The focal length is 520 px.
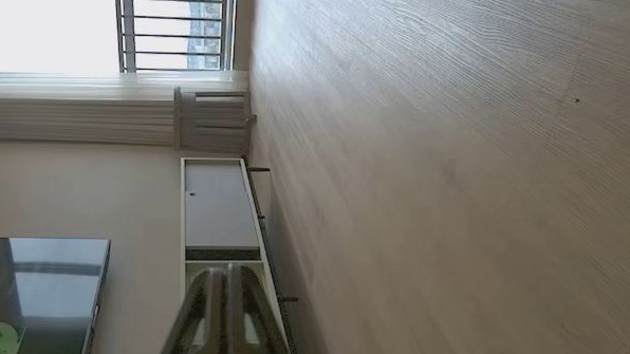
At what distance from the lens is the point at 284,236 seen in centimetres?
255.6

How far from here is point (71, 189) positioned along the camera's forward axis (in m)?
3.137

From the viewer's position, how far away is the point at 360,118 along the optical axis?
4.993 ft

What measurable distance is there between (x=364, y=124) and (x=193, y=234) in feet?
3.230

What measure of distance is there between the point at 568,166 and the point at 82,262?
2220 mm

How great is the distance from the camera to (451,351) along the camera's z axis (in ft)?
3.383

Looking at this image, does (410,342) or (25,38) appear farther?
(25,38)

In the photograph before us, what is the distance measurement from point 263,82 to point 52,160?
162.7 centimetres

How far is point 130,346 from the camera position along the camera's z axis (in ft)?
6.721

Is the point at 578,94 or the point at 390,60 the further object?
the point at 390,60

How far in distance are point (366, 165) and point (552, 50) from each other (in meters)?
0.739

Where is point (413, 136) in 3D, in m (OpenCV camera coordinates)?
(0.208, -0.085, 1.189)

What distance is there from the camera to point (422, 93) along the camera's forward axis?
1.148 meters

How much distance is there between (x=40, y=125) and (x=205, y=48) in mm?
1398

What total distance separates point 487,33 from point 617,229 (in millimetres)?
397

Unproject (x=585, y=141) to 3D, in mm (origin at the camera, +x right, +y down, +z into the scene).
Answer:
(328, -43, 708)

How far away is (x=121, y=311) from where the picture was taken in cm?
222.4

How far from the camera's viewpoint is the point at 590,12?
2.300 ft

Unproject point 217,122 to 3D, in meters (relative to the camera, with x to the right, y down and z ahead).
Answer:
(-0.689, -0.387, 3.643)

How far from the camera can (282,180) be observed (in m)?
2.602

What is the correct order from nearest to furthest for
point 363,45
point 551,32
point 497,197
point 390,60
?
point 551,32
point 497,197
point 390,60
point 363,45

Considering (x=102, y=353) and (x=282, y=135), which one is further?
(x=282, y=135)

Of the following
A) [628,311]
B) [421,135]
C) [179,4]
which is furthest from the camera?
[179,4]
